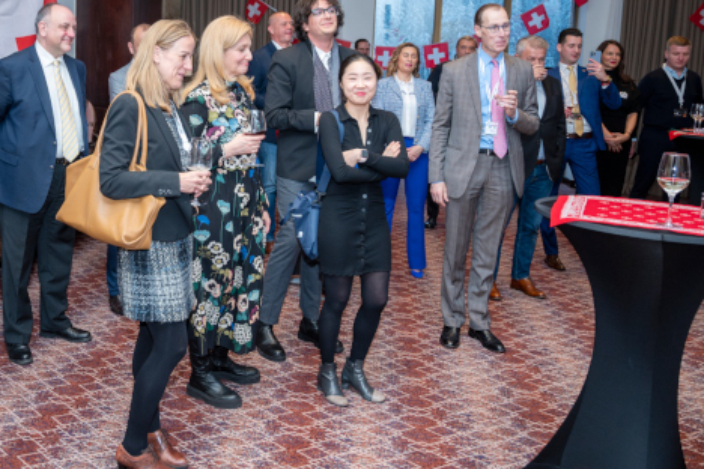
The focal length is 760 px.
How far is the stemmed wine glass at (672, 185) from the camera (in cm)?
266.2
